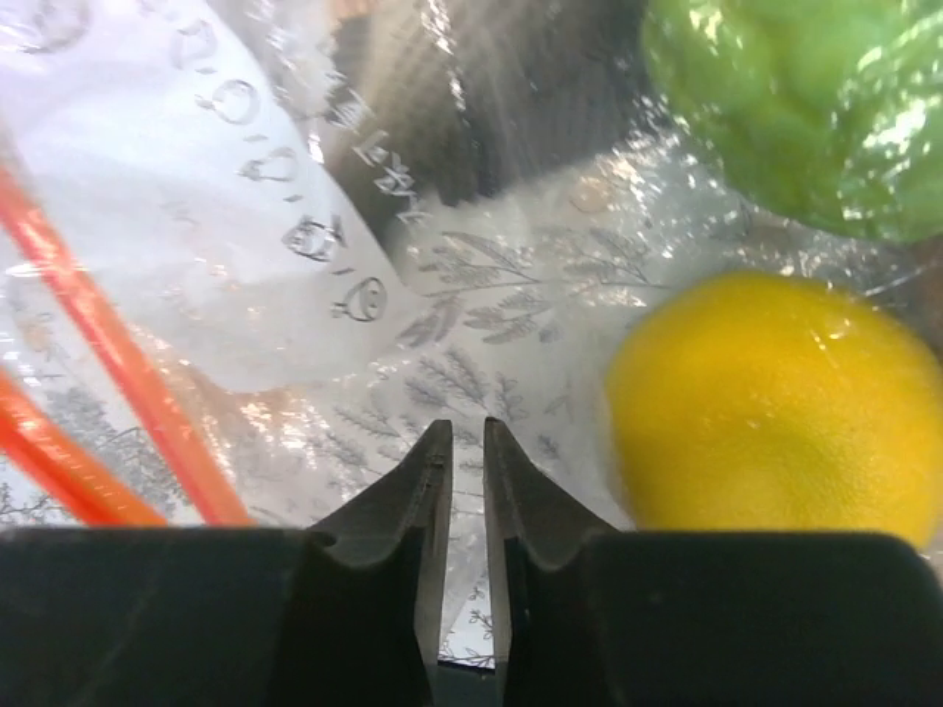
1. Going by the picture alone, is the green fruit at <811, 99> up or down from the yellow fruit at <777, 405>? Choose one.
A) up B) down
A
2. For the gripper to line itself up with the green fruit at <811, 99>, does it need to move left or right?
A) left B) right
B
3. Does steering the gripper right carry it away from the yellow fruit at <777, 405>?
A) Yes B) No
B
